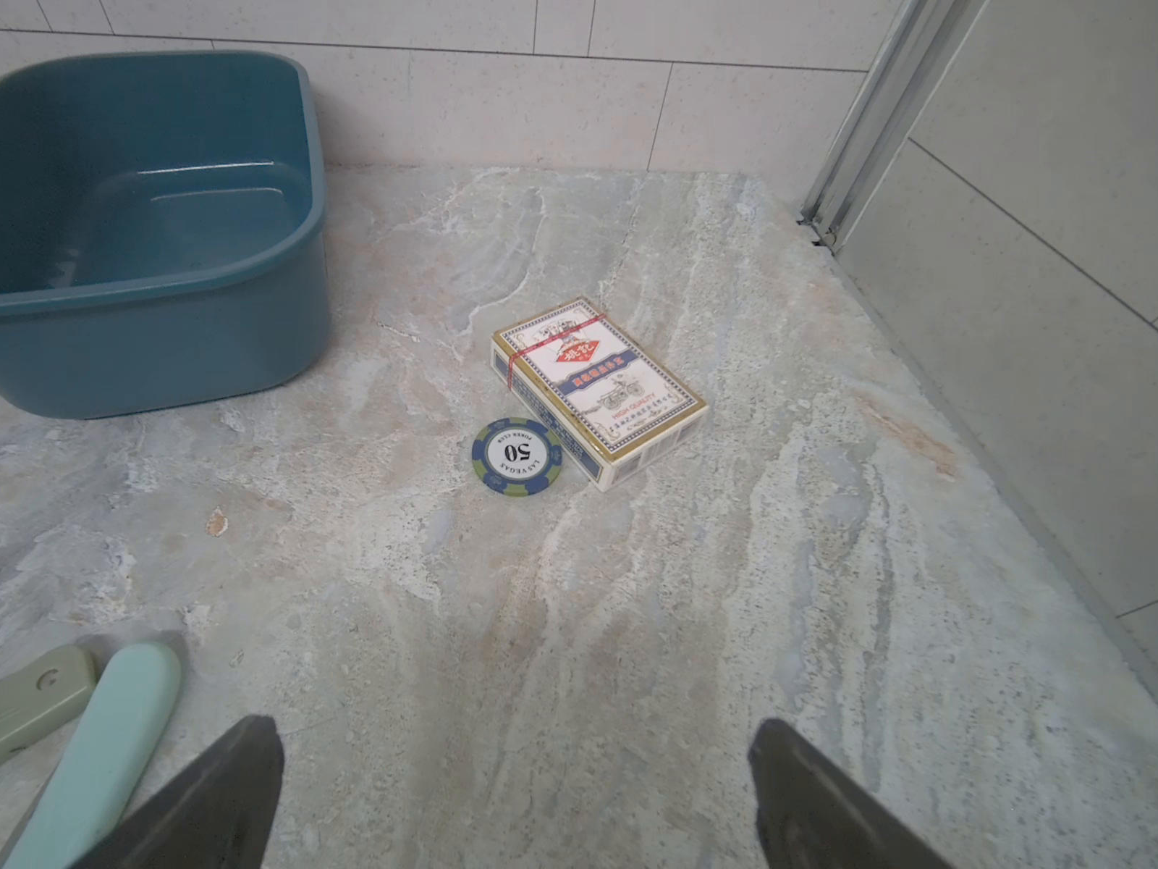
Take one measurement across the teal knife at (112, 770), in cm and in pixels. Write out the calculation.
Real size ≈ 2.4 cm
Endpoints: (66, 747), (138, 784)
Size in the image = √((138 - 66)² + (784 - 747)²) = 81 px
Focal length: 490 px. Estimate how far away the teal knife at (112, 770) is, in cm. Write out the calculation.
Distance from the camera = focal length × real size / size in the image = 490 × 2.4 / 81 = 14.5 cm
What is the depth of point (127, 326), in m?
0.177
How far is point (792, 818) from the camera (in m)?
0.079
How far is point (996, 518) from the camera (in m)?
0.213
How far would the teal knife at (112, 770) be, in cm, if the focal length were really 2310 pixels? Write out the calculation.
Distance from the camera = focal length × real size / size in the image = 2310 × 2.4 / 81 = 68.4 cm
